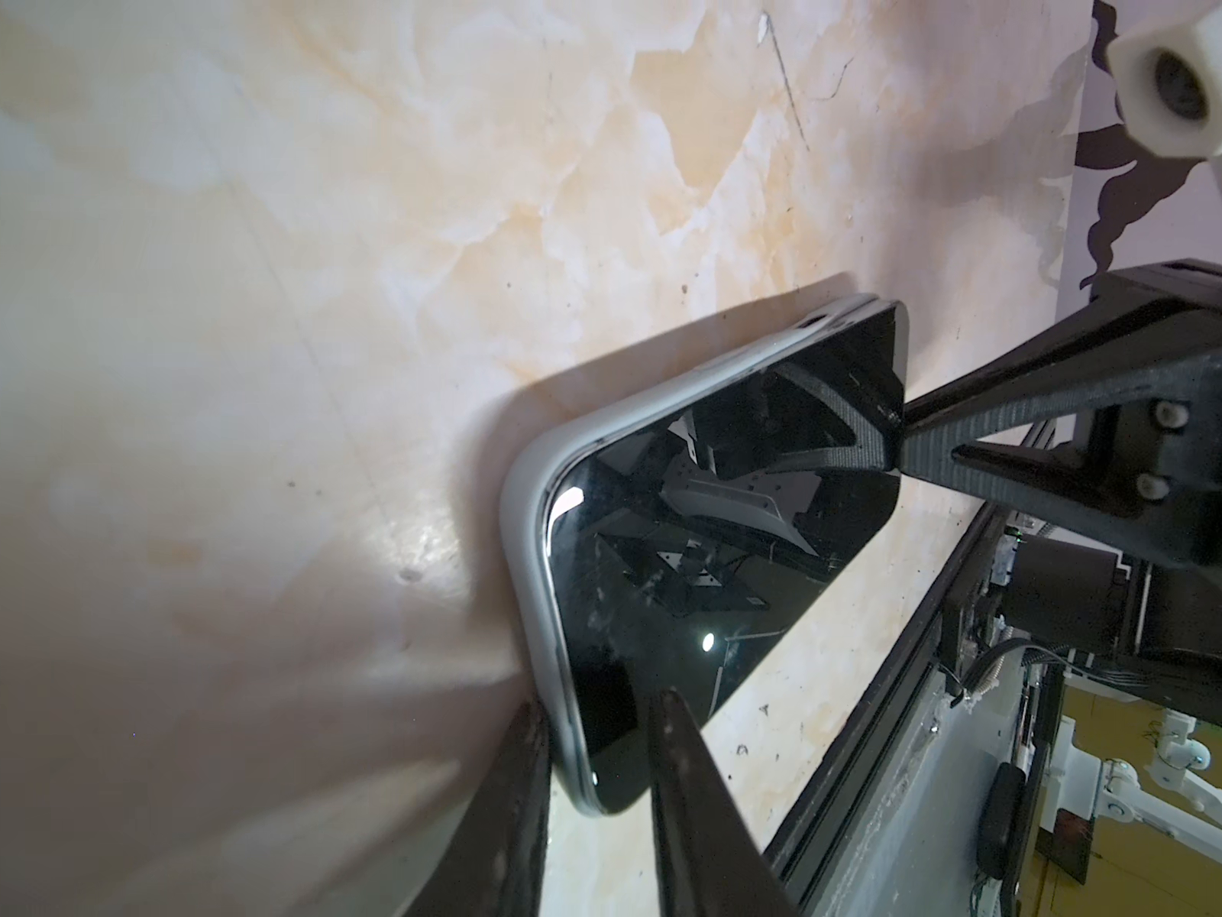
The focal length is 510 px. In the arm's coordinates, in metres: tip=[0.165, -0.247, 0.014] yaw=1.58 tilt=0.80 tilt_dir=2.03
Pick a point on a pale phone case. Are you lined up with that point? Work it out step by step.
Pale phone case: at (528, 509)
Going straight down, the gripper lands at: (592, 734)
Offset right in the image ≈ -0.014 m
Offset up in the image ≈ 0.043 m
Image right, in the arm's axes = (cos(yaw), sin(yaw)) = (cos(1.58), sin(1.58)) = (-0.009, 1.000)
Image up, in the arm's axes = (-sin(yaw), cos(yaw)) = (-1.000, -0.009)
Move = offset right × image right + offset up × image up = -0.014 × (-0.009, 1.000) + 0.043 × (-1.000, -0.009) = (-0.043, -0.014) m
Goal = tip + move = (0.165, -0.247) + (-0.043, -0.014) = (0.122, -0.261) m
Distance to move = √((-0.043)² + (-0.014)²) = 0.045 m
Lined up (within 0.02 m)? 0.045 ≥ 0.02, so no
